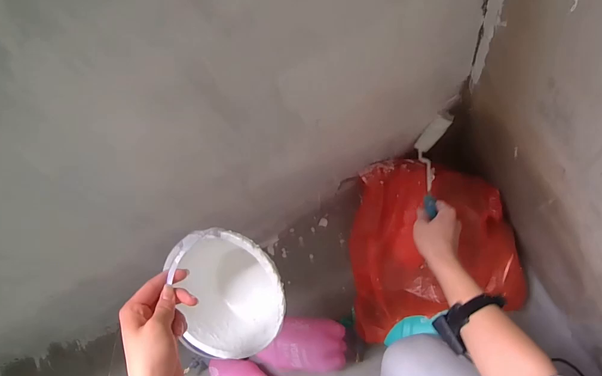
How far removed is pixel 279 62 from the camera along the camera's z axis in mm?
437

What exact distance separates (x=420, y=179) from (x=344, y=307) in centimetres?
36.8

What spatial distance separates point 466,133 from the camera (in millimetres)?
753

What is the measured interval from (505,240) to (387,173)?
0.966ft

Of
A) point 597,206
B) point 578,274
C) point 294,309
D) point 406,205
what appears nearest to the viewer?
point 597,206

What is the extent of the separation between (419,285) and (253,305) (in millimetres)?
368

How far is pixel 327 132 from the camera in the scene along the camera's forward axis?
0.628m

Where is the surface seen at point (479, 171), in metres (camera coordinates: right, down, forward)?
(0.407, -0.034, 0.768)

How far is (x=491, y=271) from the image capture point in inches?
26.42

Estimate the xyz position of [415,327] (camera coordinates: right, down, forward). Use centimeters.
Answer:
(21.7, 28.7, 67.8)

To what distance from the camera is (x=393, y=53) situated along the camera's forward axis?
50.2 cm

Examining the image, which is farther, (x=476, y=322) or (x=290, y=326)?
(x=290, y=326)

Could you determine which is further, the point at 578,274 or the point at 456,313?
the point at 578,274

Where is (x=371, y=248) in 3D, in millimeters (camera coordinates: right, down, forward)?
(151, 135, 787)

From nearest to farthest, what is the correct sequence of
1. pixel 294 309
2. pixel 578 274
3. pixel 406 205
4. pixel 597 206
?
1. pixel 597 206
2. pixel 578 274
3. pixel 406 205
4. pixel 294 309

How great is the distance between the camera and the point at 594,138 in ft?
1.197

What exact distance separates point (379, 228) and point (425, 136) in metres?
0.223

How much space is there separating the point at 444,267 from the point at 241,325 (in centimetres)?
33.1

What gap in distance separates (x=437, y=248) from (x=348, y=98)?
0.273m

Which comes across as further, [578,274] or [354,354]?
[354,354]

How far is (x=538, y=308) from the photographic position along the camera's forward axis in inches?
29.13

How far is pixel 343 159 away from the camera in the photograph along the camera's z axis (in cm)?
73.6

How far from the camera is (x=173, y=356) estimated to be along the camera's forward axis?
0.313m
